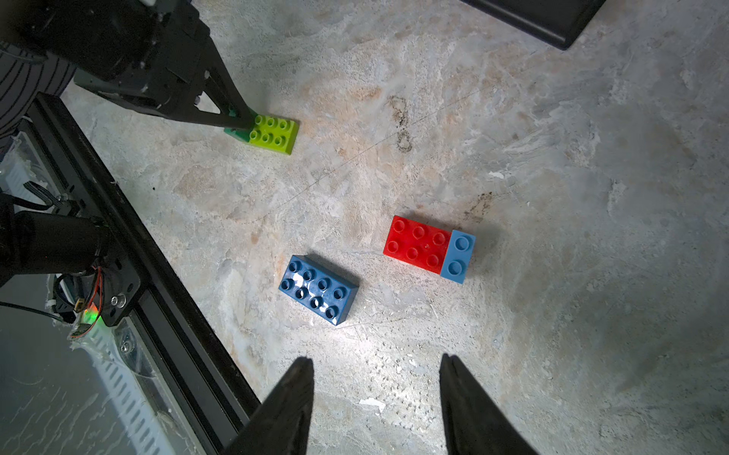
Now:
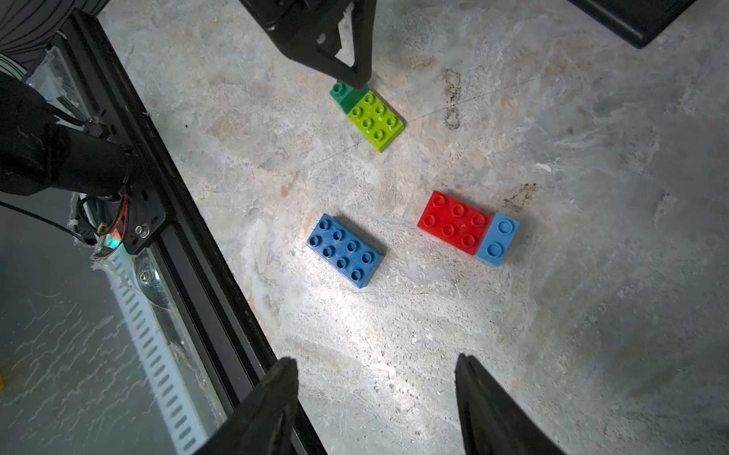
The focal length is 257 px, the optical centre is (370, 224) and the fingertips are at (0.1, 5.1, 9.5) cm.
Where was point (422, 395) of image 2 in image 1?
[415, 426]
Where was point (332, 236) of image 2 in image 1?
[303, 276]
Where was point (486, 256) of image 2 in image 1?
[448, 275]
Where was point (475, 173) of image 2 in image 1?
[433, 191]
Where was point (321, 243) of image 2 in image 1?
[293, 286]
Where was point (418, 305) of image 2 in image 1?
[398, 332]
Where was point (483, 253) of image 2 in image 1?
[446, 273]
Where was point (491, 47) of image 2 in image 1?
[430, 70]
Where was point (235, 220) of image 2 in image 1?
[210, 275]
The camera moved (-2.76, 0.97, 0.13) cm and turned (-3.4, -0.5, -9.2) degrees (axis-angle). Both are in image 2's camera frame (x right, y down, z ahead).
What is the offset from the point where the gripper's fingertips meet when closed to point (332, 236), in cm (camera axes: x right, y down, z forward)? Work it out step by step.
Same point in image 1: (303, 276)
Lens distortion: small
Corrected for the turn = (303, 276) rotated by (3.4, 0.5, 9.2) degrees = (300, 249)
Shift in x = 300 - 332 = -32 px
Pixels from centre = 300 - 370 = -70 px
Depth = (focal length * move right - pixels from centre * move ahead) / shift = (257 * (-2.76) - (-70) * 0.13) / (-32) = (-709.32 - (-9.1)) / (-32) = -700.22 / (-32) = 21.9 cm
Right of the camera = (x - centre x) * depth / focal length = (332 - 370) * 21.9 / 257 = -3.2 cm
Down from the camera = (y - centre y) * depth / focal length = (236 - 224) * 21.9 / 257 = 1.0 cm
Offset = (right, down, depth) - fingertips = (-3.2, 1.0, 21.9) - (0.1, 5.1, 9.5) = (-3.3, -4.1, 12.4) cm
If I closed now, would that point be between the fingertips? no
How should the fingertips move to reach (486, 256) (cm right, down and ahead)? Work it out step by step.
Same point in image 1: (448, 275)
Lens distortion: small
Corrected for the turn = (448, 275) rotated by (3.4, 0.5, 9.2) degrees = (442, 271)
Shift in x = 442 - 486 = -44 px
Pixels from centre = 442 - 370 = 72 px
Depth = (focal length * move right - pixels from centre * move ahead) / shift = (257 * (-2.76) - 72 * 0.13) / (-44) = (-709.32 - 9.36) / (-44) = -718.68 / (-44) = 16.3 cm
Right of the camera = (x - centre x) * depth / focal length = (486 - 370) * 16.3 / 257 = 7.4 cm
Down from the camera = (y - centre y) * depth / focal length = (256 - 224) * 16.3 / 257 = 2.0 cm
Offset = (right, down, depth) - fingertips = (7.4, 2.0, 16.3) - (0.1, 5.1, 9.5) = (7.3, -3.1, 6.8) cm
If I closed now, would that point be between the fingertips? no
